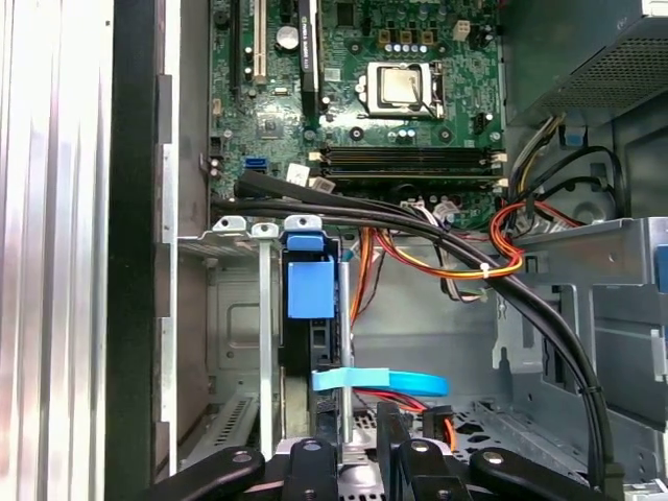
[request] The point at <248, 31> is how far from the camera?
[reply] Looks like 339 millimeters.
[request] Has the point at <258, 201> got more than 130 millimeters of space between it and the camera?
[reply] yes
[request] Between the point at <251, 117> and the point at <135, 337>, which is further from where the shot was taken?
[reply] The point at <251, 117> is further.
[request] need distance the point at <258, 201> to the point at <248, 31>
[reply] Just about 166 millimeters.
